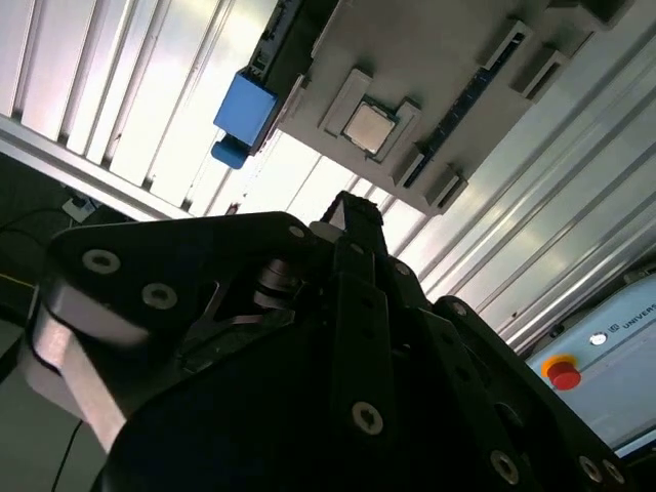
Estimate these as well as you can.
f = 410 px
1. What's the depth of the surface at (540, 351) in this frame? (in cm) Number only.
43.1
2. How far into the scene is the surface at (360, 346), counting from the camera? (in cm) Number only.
7.8
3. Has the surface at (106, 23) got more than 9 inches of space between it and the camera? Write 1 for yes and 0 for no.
1
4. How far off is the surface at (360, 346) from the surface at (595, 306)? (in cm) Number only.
41.8
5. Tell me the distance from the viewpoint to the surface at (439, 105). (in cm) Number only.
32.6
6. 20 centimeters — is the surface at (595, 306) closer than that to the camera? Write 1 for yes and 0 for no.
0
